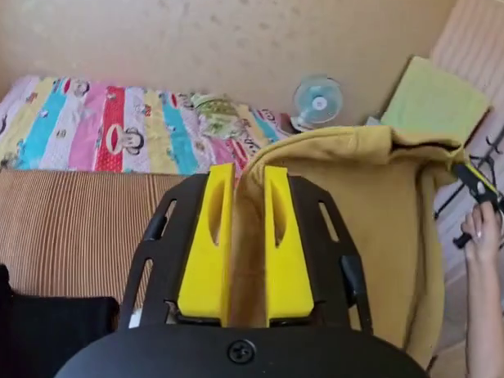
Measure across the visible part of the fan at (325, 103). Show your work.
Real size ≈ 38.1 cm
Edges: (294, 103), (342, 103)
Size in the image = 342 - 294 = 48 px
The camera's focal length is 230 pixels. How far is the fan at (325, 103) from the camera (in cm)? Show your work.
Depth = focal length * real size / size in the image = 230 * 38.1 / 48 = 182.6 cm
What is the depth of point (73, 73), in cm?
120.3
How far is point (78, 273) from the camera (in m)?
0.496
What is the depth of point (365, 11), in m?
1.590
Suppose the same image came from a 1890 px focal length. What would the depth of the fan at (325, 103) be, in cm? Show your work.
Depth = focal length * real size / size in the image = 1890 * 38.1 / 48 = 1500.2 cm
